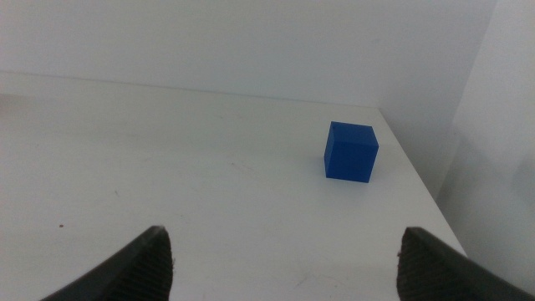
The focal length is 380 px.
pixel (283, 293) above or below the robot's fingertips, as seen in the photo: below
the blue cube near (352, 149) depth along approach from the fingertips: 30.3 cm
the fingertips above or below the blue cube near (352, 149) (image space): below
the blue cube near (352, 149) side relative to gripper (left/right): right
